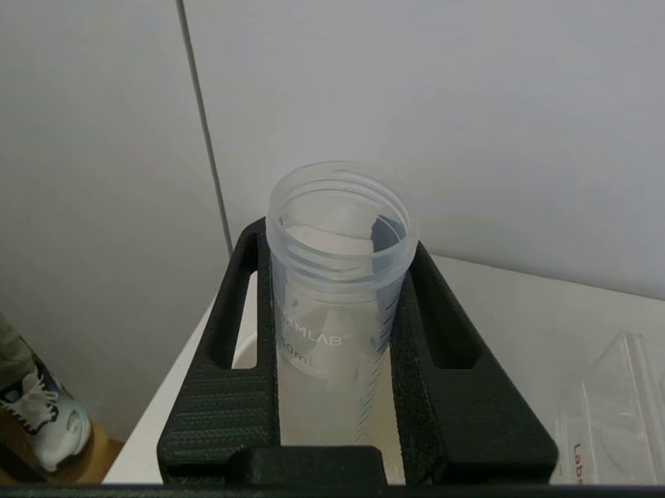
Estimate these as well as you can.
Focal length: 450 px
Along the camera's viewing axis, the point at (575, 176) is 10.0 in out.
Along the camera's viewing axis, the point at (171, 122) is 12.0 in out.
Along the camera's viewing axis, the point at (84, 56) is 11.2 in out.
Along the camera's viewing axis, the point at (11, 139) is 14.4 in out.
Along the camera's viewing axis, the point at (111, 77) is 11.5 in out.
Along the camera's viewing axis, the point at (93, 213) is 16.0 in out.
